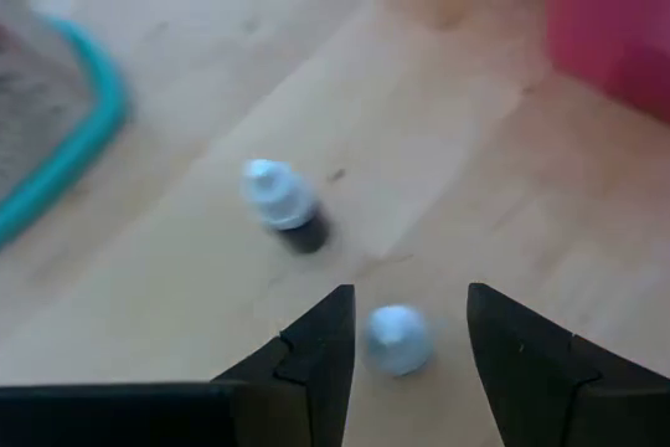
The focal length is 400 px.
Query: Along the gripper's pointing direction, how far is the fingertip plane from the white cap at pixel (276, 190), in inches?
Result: 0.8 in
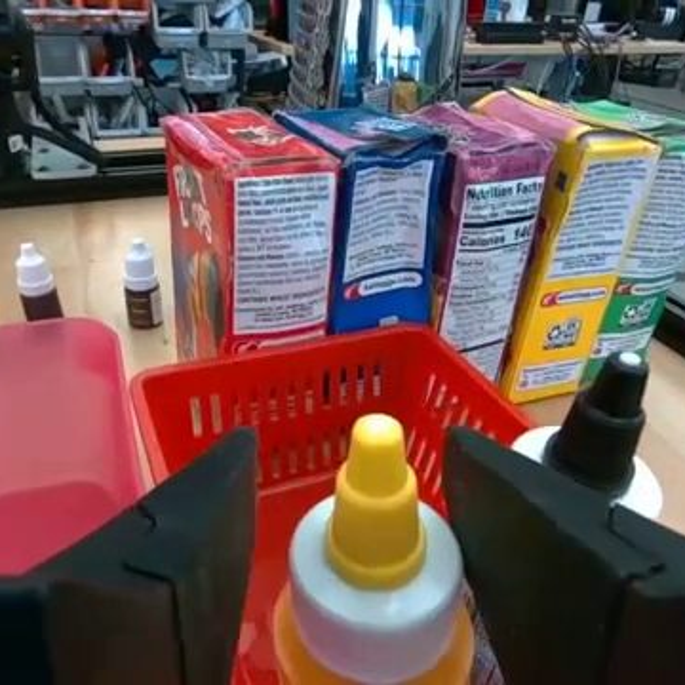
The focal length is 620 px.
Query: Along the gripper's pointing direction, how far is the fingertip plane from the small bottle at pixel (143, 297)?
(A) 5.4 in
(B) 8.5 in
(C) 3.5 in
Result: B
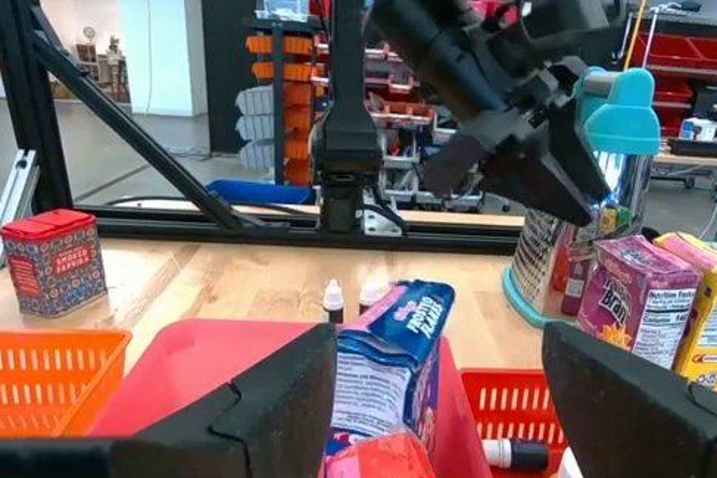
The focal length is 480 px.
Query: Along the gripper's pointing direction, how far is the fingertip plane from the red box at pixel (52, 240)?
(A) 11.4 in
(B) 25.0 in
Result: A
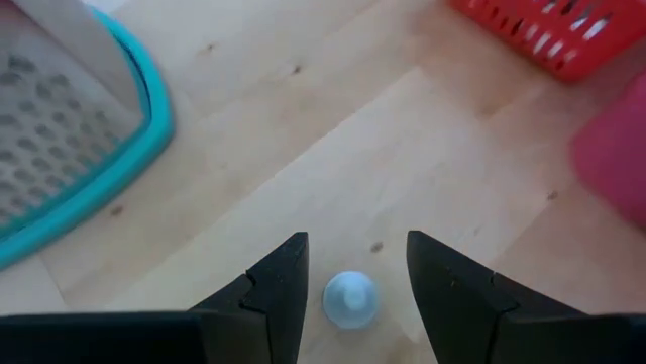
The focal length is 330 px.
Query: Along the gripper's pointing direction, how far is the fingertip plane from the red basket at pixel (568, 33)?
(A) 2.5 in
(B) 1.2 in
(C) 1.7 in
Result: A
